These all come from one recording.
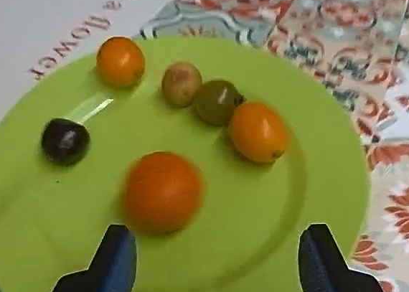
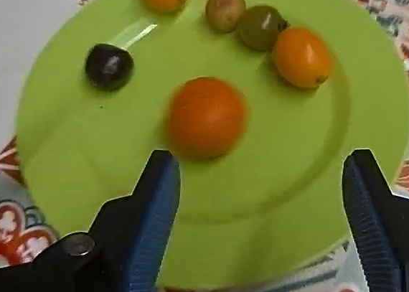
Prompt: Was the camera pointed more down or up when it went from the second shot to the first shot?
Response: up

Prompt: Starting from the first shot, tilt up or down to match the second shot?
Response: down

